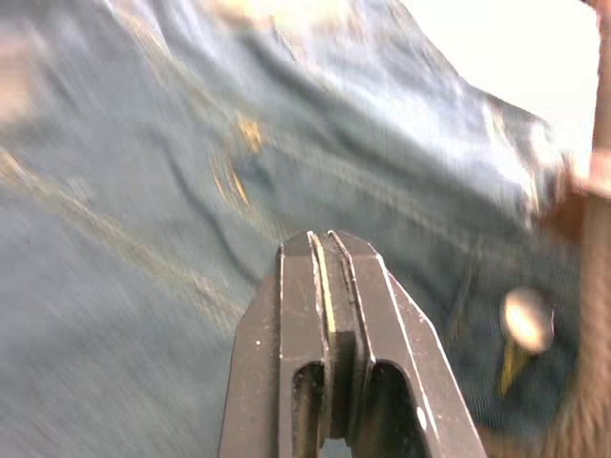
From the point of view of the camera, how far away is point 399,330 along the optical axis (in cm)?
6.2

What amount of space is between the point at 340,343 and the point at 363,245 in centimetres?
2.4

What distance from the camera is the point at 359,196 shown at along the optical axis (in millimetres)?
220

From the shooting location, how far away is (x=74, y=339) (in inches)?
5.55

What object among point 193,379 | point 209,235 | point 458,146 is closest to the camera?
point 193,379

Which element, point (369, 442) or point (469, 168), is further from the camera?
point (469, 168)

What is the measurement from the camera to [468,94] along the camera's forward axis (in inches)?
12.40

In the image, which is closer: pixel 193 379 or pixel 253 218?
pixel 193 379

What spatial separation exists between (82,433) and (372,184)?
0.184m

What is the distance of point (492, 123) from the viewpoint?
0.295m

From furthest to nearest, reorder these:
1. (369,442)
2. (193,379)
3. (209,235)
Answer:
(209,235) → (193,379) → (369,442)

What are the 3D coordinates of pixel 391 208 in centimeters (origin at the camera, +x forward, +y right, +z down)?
(22.2, 5.3, -1.2)

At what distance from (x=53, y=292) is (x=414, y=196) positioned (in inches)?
7.66

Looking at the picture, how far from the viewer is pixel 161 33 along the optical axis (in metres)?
0.231

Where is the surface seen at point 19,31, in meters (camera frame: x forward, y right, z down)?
(0.192, -0.148, -0.102)

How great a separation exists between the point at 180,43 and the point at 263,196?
0.120 metres

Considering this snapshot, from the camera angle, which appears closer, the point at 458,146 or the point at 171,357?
the point at 171,357

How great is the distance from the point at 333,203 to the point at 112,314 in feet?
0.403

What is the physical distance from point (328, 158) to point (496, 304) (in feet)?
0.405

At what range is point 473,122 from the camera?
11.45 inches

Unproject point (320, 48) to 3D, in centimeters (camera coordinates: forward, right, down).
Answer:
(28.4, 1.3, -13.8)

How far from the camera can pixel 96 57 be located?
0.203 metres

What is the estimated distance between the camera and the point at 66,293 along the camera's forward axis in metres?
0.148
